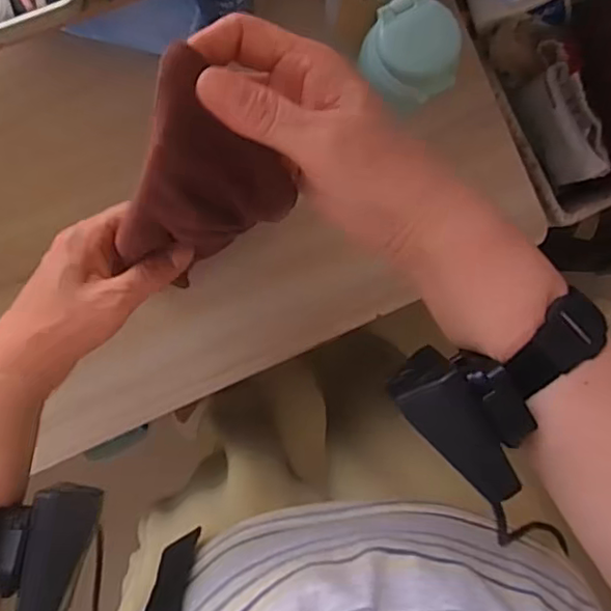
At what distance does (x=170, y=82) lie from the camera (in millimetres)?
250

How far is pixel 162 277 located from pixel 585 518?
25.2cm

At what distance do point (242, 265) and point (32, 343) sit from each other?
23.6 centimetres

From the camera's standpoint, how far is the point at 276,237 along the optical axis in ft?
1.802

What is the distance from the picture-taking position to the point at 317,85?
25.9cm

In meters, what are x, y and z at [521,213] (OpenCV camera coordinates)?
(0.197, -0.085, 0.564)

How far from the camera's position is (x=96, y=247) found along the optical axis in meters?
0.369

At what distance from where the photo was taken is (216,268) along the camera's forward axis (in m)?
0.551

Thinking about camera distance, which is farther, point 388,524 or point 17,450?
point 388,524

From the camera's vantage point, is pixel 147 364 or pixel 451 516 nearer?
pixel 451 516

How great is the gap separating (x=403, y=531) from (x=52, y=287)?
0.251 meters

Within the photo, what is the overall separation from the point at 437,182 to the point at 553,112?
1.238ft

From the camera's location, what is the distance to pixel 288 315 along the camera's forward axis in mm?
568

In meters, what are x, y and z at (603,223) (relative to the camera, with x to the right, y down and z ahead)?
(0.409, -0.113, 0.845)

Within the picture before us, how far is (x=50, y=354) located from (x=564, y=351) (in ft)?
0.844

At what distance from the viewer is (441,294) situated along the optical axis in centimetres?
28.6

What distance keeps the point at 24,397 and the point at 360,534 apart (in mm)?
207

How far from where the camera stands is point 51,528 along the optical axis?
34.8cm

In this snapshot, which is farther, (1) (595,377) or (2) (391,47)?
(2) (391,47)

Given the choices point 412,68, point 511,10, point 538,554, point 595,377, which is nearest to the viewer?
point 595,377

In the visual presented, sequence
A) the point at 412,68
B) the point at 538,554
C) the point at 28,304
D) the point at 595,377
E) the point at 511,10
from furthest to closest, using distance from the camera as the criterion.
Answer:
the point at 511,10 → the point at 538,554 → the point at 412,68 → the point at 28,304 → the point at 595,377

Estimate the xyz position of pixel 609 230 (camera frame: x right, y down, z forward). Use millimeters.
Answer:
(416, -103, 842)

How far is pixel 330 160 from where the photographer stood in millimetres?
249
